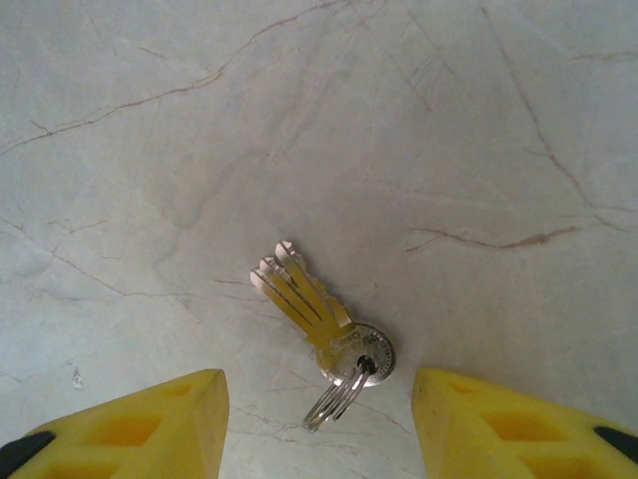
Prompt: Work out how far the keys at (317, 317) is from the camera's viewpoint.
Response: 9.4 cm

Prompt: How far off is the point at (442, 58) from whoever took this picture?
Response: 6.9 cm

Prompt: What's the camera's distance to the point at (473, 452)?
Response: 6.1 cm

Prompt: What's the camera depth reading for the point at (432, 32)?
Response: 6.8 cm

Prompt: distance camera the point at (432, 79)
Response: 7.0 cm

